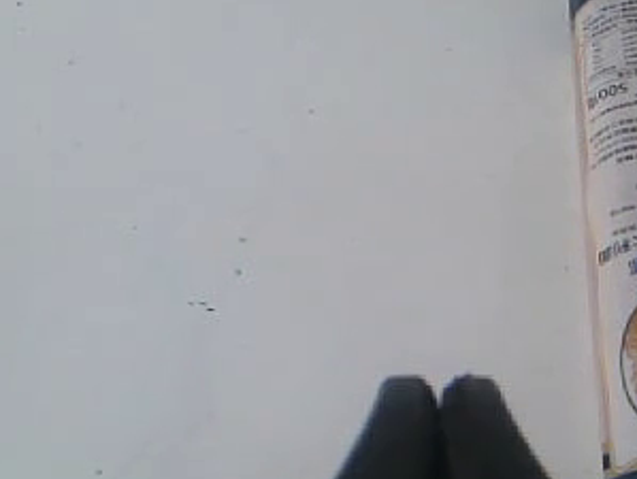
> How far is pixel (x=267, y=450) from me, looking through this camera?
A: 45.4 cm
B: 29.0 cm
B: 29.0 cm
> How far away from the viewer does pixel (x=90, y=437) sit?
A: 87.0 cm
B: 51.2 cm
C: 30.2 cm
C: 30.2 cm
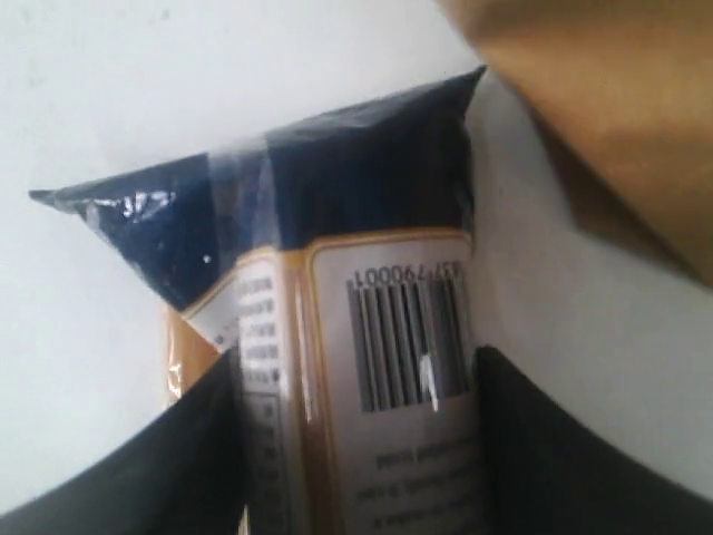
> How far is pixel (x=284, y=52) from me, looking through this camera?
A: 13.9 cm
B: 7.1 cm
A: 13.9 cm
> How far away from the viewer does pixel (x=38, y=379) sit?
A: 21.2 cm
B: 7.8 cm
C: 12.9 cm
C: 12.9 cm
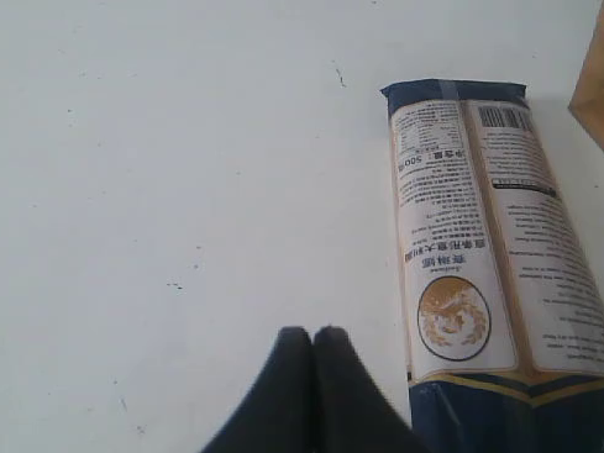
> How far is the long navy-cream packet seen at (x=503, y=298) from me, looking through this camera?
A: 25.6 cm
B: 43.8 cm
A: 25.6 cm
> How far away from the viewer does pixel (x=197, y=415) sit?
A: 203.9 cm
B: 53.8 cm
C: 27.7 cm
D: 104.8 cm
C: 27.7 cm
